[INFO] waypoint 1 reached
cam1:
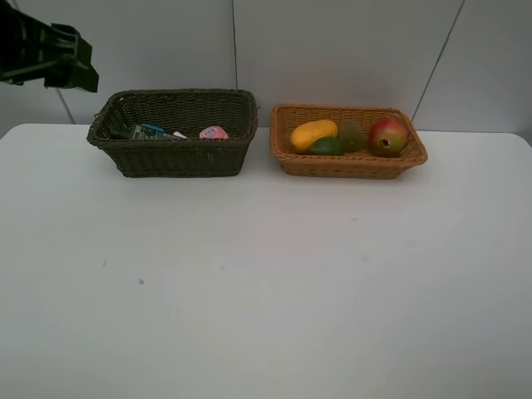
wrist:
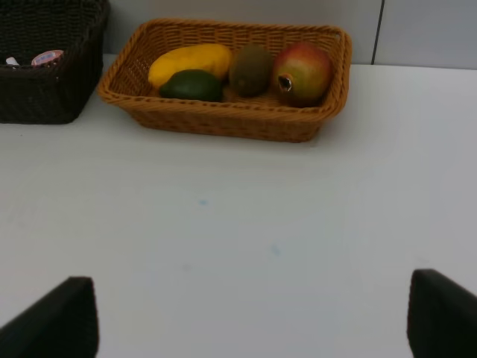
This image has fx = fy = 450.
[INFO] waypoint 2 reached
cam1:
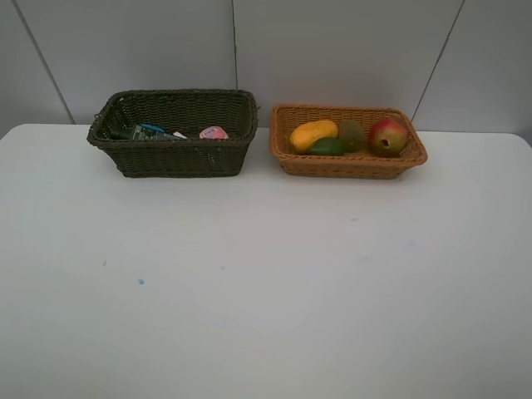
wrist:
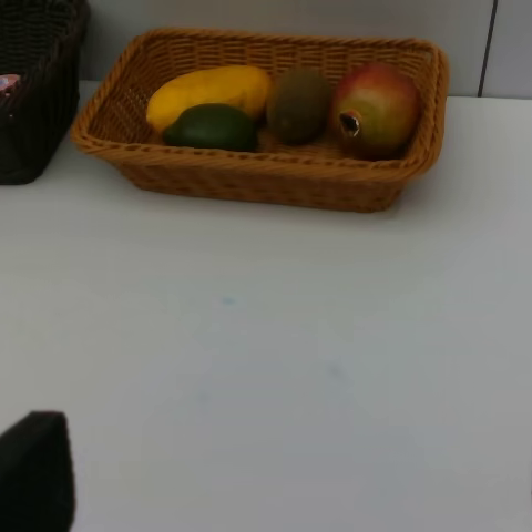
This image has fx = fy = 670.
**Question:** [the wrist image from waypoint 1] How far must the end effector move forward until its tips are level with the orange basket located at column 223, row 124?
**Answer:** ~43.4 cm

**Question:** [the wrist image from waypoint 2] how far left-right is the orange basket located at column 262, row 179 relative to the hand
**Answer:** Left by 1.7 cm

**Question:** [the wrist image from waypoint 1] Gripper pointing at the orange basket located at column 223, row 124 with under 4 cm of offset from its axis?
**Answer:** Nope

